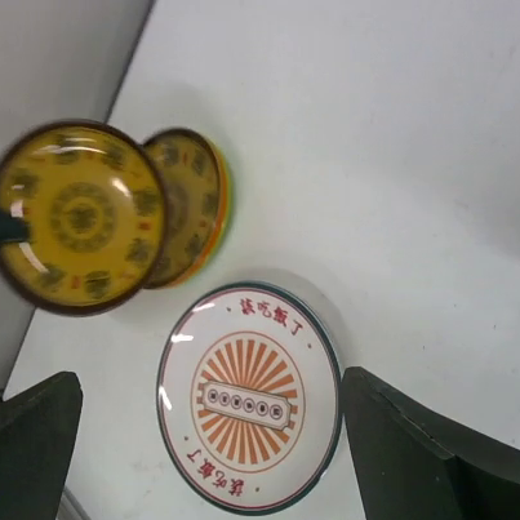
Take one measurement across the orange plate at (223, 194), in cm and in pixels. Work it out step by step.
Actual size: about 13.1 cm
Edges: (187, 129), (190, 277)
Apparent size = sqrt((190 - 187)^2 + (277 - 129)^2) = 148 px
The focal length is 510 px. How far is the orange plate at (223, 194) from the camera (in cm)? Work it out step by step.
Distance = focal length * actual size / apparent size = 510 * 13.1 / 148 = 45.1 cm
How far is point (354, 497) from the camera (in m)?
0.355
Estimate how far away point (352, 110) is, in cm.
38.1
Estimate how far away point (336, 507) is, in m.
0.363
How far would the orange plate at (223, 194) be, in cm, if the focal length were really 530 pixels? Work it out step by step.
Distance = focal length * actual size / apparent size = 530 * 13.1 / 148 = 46.9 cm
